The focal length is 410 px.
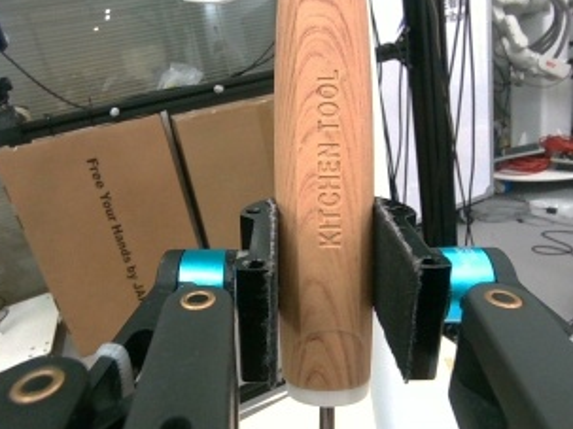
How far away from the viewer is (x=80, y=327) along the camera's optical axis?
179.4 centimetres

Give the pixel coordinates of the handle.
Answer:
(326,182)

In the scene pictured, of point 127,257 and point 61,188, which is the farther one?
point 127,257

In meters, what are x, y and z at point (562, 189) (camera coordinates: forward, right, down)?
(2.534, 1.698, -0.151)

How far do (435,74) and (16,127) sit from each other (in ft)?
3.49

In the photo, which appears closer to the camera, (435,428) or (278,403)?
(435,428)

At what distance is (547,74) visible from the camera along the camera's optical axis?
7.925 feet

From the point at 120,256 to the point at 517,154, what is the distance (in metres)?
2.43

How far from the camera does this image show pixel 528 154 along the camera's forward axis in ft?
8.56

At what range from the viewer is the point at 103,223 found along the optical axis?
170.8 centimetres

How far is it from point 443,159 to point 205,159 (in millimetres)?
1000

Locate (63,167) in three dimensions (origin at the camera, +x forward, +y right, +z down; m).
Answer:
(1.594, -0.874, -0.185)

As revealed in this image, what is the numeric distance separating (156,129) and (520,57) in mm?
2097

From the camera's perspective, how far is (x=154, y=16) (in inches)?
88.34

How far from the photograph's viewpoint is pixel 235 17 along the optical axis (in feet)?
7.95

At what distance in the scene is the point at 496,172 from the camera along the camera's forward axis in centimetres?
261.9

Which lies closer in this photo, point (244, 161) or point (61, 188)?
point (61, 188)

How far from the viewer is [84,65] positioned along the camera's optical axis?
7.131 feet
